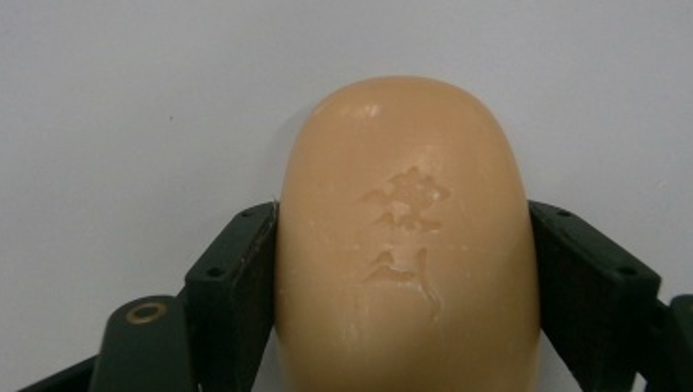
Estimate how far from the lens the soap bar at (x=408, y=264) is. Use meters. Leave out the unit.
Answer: 0.073
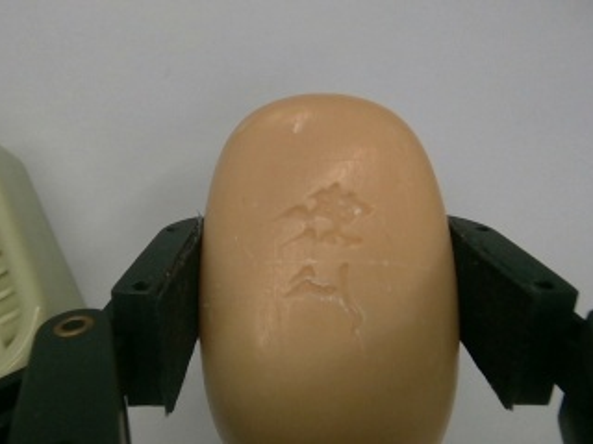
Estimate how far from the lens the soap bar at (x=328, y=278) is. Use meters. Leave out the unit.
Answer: 0.074
